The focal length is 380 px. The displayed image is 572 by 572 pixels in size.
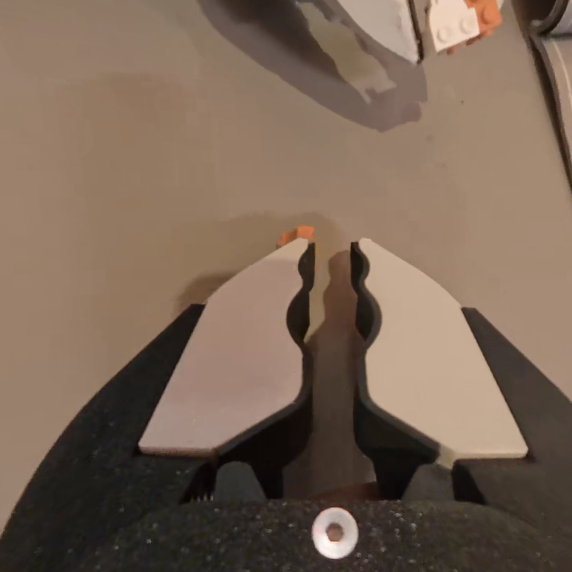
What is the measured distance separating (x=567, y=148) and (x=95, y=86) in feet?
0.75

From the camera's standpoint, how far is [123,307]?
0.16 m

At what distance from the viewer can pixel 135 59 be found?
193mm

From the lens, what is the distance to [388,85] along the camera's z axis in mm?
182

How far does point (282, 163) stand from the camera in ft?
0.57

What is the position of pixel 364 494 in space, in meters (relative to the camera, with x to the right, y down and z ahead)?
(0.030, 0.077, 0.140)

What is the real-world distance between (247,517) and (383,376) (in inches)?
1.41

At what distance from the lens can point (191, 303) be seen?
0.16 metres

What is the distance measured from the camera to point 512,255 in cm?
15.7

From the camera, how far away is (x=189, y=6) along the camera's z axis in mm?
200

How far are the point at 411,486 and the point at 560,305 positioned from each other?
0.14 metres

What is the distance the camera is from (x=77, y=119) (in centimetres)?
18.6

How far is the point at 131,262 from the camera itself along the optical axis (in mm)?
168

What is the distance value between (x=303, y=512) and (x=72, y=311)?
5.60 inches

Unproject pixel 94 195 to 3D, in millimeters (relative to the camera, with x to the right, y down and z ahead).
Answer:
(-81, -40, 176)

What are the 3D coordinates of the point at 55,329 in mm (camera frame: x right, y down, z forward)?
(-88, 17, 163)
